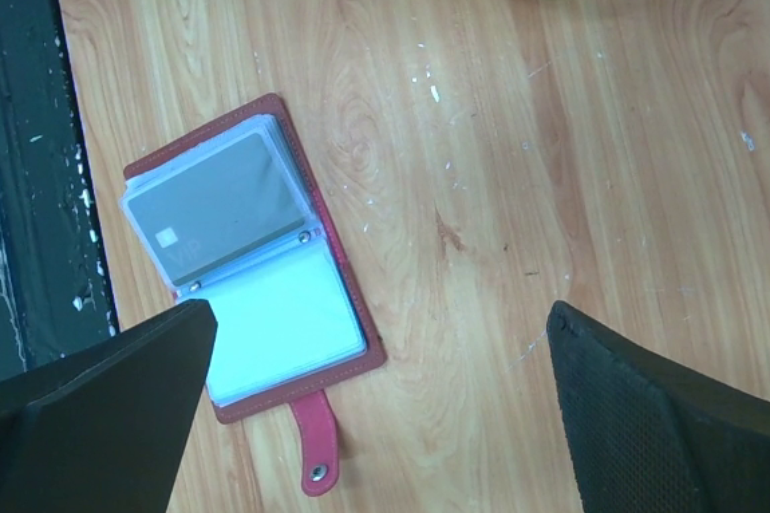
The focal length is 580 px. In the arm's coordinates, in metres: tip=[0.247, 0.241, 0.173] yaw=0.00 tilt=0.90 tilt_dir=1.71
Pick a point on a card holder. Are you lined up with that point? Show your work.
Card holder: pixel (293, 255)
Spot straight below the gripper: (435, 282)
Gap right in the picture ≈ -0.075 m
Gap up in the picture ≈ 0.014 m
Picture right, in the arm's axes = (cos(yaw), sin(yaw)) = (cos(0.00), sin(0.00)) = (1.000, 0.000)
Picture up, in the arm's axes = (-sin(yaw), cos(yaw)) = (0.000, 1.000)
Move = gap right * picture right + gap up * picture up = -0.075 * (1.000, 0.000) + 0.014 * (0.000, 1.000) = (-0.075, 0.014) m
New position = tip + move = (0.247, 0.241) + (-0.075, 0.014) = (0.172, 0.255) m
Distance to move = sqrt((-0.075)^2 + 0.014^2) = 0.076 m
Lined up (within 0.02 m)? 0.076 >= 0.02, so no
